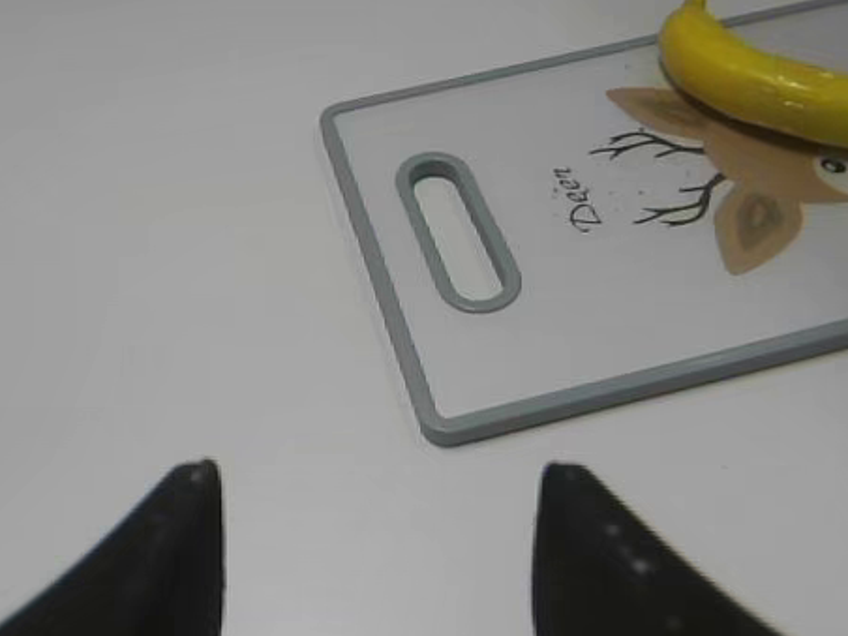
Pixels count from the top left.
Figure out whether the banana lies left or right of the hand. right
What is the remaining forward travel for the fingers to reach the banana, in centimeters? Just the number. 35.1
